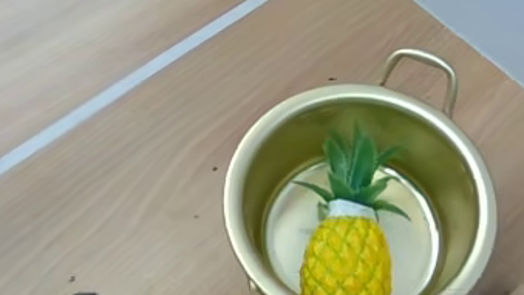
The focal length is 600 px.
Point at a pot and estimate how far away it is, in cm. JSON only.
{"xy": [441, 186], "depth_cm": 41.6}
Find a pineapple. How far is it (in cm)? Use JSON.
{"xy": [345, 274], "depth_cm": 35.3}
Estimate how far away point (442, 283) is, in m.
0.36
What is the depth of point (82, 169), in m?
0.43
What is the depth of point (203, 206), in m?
0.43
